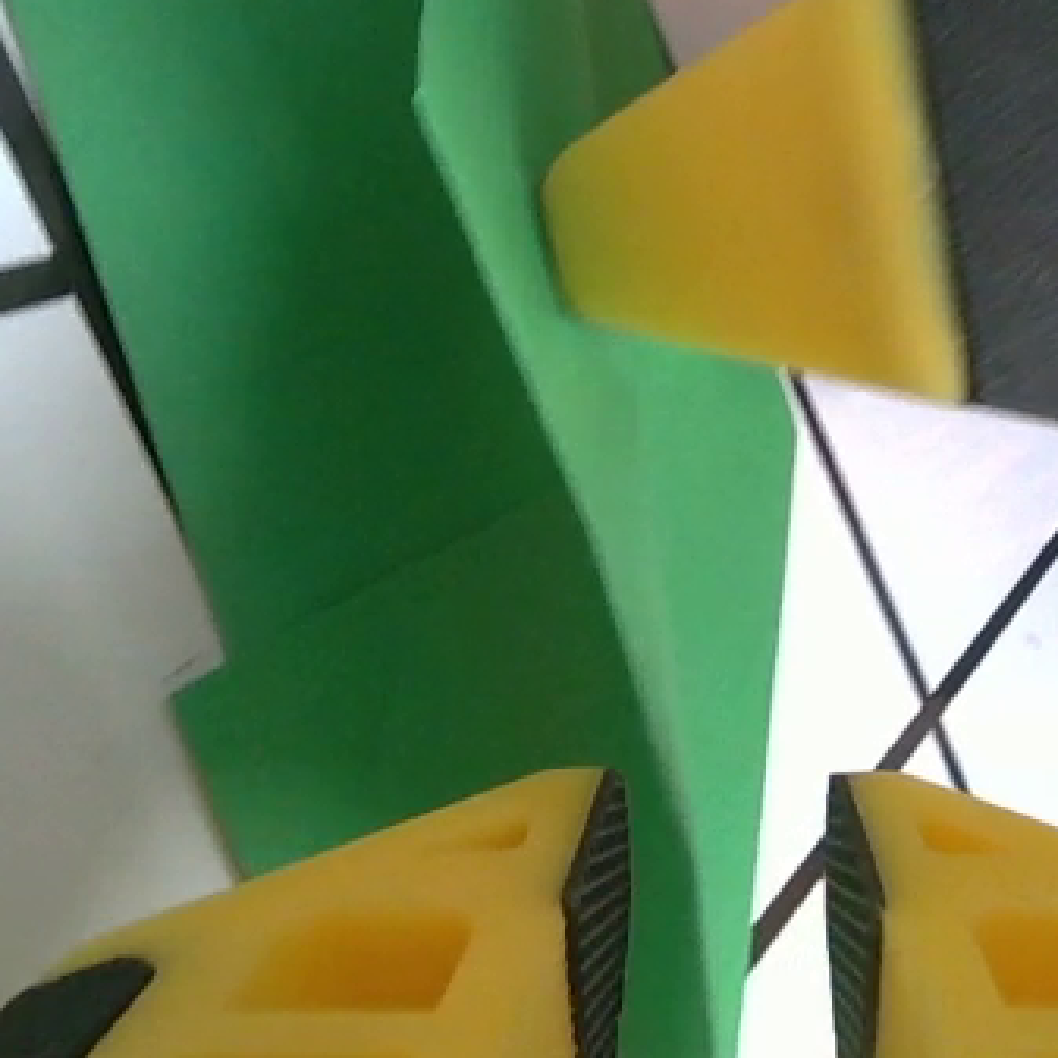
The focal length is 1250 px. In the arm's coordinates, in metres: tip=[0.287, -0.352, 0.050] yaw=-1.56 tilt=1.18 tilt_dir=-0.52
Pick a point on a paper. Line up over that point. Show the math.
Paper: pixel (277, 180)
Going straight down, the gripper lands at: (389, 858)
Offset right in the image ≈ -0.024 m
Offset up in the image ≈ 0.064 m
Image right, in the arm's axes = (cos(yaw), sin(yaw)) = (cos(-1.56), sin(-1.56)) = (0.011, -1.000)
Image up, in the arm's axes = (-sin(yaw), cos(yaw)) = (1.000, 0.011)
Move = offset right × image right + offset up × image up = -0.024 × (0.011, -1.000) + 0.064 × (1.000, 0.011) = (0.064, 0.025) m
Target = tip + move = (0.287, -0.352) + (0.064, 0.025) = (0.351, -0.327) m
Length of the move = √(0.064² + 0.025²) = 0.069 m
Lined up already (within 0.02 m)? 0.069 ≥ 0.02, so no
